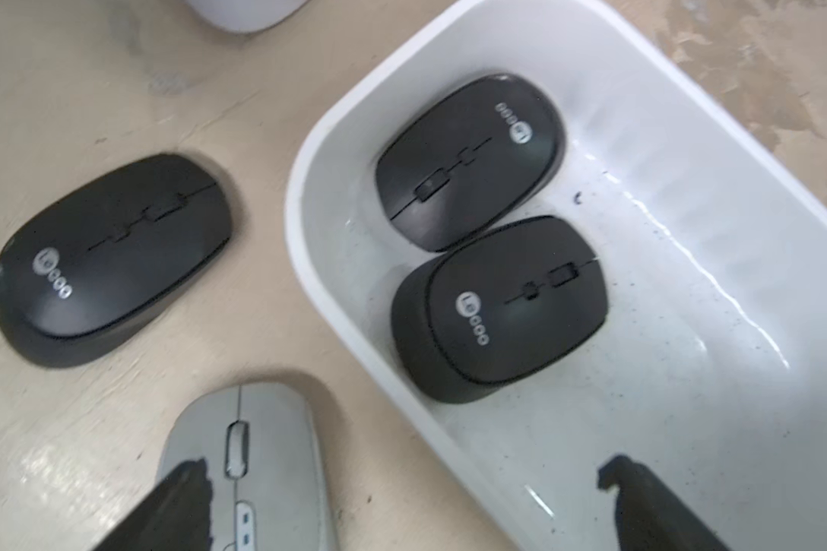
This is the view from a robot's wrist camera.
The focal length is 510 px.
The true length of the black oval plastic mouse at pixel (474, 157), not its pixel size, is 9.2 centimeters.
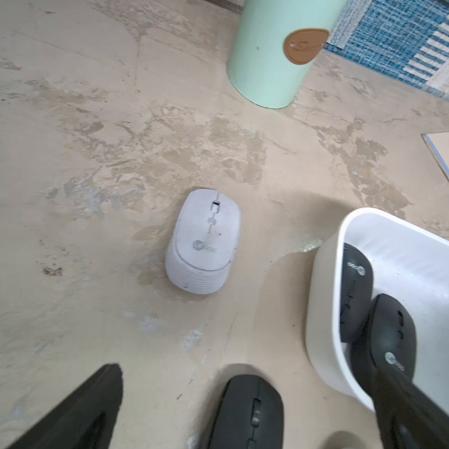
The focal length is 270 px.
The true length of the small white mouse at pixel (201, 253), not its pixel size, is 9.4 centimeters.
